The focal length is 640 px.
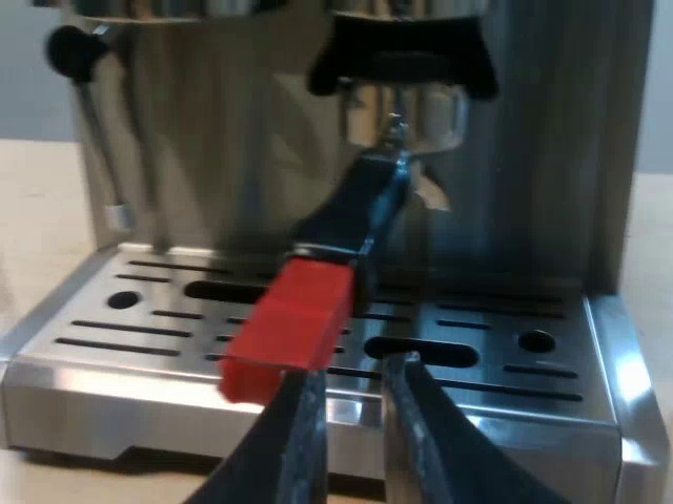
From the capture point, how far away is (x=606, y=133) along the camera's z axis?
1.075 feet

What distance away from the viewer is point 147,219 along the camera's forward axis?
399mm

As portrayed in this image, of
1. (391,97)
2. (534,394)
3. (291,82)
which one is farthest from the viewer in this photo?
(291,82)

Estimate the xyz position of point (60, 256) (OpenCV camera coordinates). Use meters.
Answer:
(-0.227, -0.005, 0.515)

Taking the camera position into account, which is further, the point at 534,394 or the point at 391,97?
the point at 534,394

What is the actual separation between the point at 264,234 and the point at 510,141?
6.00 inches

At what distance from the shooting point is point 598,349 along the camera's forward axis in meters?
0.316

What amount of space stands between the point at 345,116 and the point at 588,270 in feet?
0.555

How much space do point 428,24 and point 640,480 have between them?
201 mm

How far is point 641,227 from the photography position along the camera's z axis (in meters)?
0.544

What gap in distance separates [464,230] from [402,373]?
0.267m

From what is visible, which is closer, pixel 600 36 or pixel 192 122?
pixel 600 36

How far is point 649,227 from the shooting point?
21.40 inches

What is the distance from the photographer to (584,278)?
0.363 m

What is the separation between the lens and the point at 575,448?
266 millimetres

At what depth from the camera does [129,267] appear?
1.275ft

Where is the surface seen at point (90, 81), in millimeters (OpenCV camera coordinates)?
(-137, -98, 349)

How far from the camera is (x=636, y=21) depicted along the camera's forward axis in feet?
1.004

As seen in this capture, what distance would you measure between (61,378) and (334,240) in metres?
0.183

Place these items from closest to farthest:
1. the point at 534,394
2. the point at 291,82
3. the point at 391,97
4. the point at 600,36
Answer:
1. the point at 391,97
2. the point at 534,394
3. the point at 600,36
4. the point at 291,82

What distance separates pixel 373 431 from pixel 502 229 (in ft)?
0.469

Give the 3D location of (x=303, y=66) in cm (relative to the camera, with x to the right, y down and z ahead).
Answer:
(-2.3, -10.4, 34.1)

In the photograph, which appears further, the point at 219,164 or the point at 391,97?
the point at 219,164
